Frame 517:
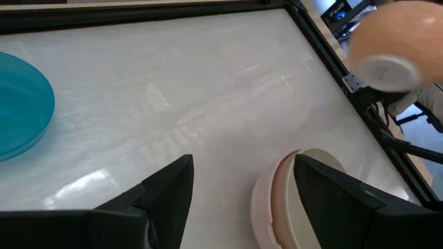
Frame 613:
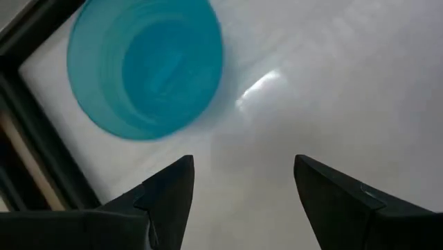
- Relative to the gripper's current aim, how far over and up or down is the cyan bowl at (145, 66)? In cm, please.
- left: 8.3 cm; up: 3.8 cm
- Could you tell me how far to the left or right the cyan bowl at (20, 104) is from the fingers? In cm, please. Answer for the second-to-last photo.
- left: 24.2 cm
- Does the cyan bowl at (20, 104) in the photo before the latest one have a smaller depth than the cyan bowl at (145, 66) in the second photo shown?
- no
